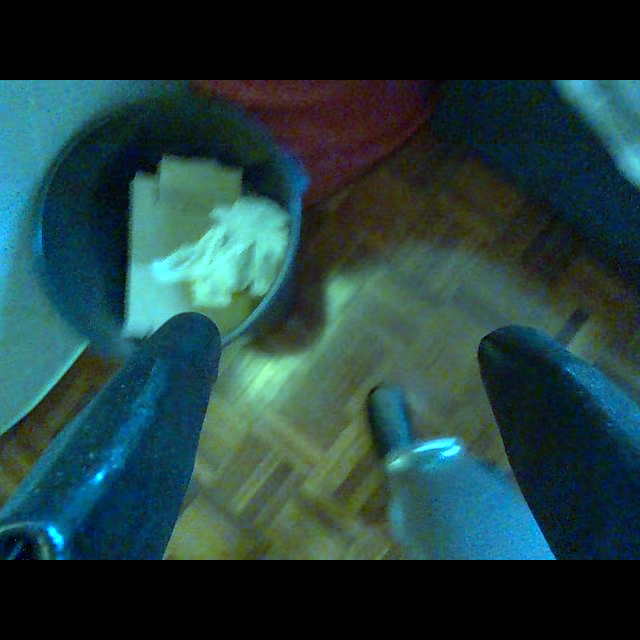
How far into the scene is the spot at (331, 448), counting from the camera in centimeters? 64.3 centimetres.
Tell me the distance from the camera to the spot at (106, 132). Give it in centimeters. 46.4 centimetres.
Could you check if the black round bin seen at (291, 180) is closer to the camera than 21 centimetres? No.
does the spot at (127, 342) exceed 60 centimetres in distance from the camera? No.
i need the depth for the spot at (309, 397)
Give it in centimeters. 65.4 centimetres.
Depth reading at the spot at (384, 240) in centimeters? 67.9 centimetres.
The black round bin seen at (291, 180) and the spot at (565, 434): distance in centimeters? 39.8 centimetres.
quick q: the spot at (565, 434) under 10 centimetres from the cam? Yes.
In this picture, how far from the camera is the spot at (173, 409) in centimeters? 6.9 centimetres.
